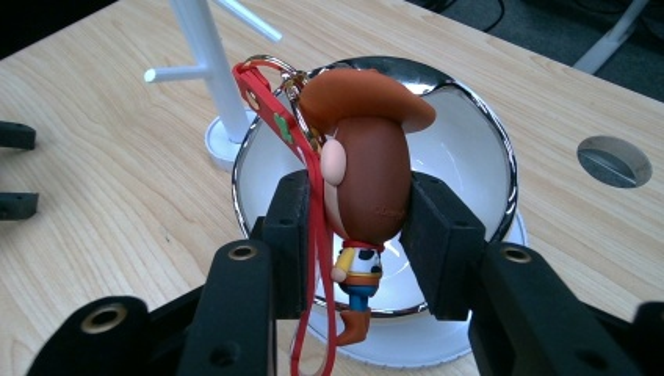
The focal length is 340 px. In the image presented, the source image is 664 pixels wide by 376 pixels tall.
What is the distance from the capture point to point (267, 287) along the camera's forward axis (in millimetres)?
58

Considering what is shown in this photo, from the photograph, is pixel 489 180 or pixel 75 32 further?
pixel 75 32

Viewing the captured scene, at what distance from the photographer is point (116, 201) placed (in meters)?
0.268

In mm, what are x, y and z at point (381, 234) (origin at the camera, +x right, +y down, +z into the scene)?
(13, 12, 86)

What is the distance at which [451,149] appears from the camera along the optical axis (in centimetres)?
18.3

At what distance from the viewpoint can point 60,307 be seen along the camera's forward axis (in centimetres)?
22.6

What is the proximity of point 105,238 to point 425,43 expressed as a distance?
1.098ft

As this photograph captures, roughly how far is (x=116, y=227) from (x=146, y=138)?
8.7 centimetres

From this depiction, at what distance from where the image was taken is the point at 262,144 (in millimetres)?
185

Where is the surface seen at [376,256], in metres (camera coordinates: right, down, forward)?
(0.012, 0.018, 0.088)

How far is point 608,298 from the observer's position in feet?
0.676

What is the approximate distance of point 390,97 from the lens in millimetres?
83

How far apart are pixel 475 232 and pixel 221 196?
0.739ft

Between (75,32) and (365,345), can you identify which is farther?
(75,32)

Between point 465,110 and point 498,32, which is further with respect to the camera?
point 498,32

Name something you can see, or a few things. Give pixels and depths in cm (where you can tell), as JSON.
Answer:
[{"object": "bowl", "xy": [470, 148], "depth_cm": 16.8}, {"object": "white stand", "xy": [207, 63], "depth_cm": 20.9}, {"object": "red strap", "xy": [324, 259]}, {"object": "metal ring", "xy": [270, 63]}]

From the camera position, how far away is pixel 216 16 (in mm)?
397

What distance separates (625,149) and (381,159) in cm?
28.8
